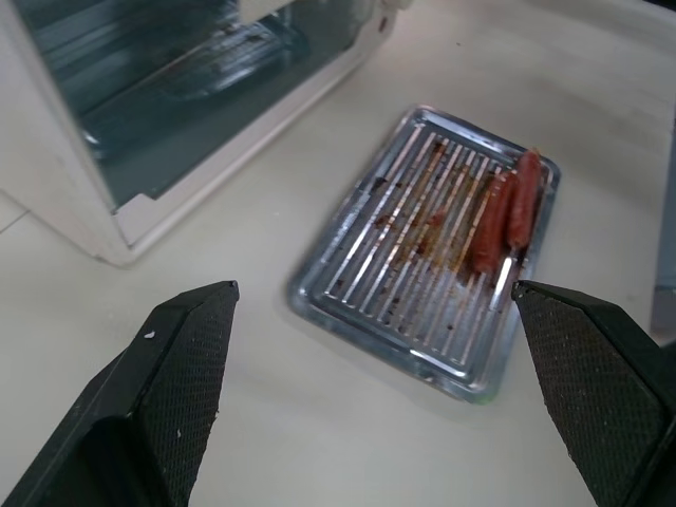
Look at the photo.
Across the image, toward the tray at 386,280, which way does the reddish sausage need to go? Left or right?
left
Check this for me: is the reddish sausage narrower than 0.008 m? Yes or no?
no
